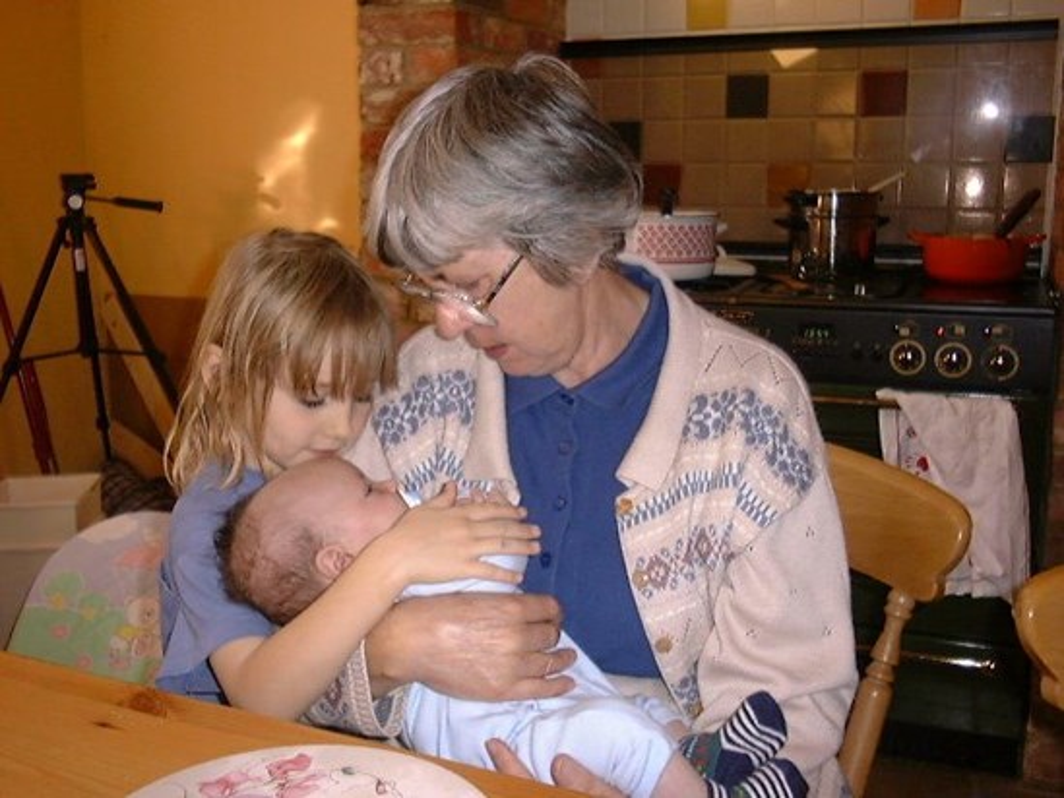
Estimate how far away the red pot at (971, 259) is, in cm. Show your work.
Endpoints: (915, 239), (1041, 241)
Actual size ≈ 28.6 cm
Size in pixels = √((1041 − 915)² + (241 − 239)²) = 126 px
Focal length ≈ 1130 px
Depth = focal length × actual size / size in pixels = 1130 × 28.6 / 126 = 256.5 cm
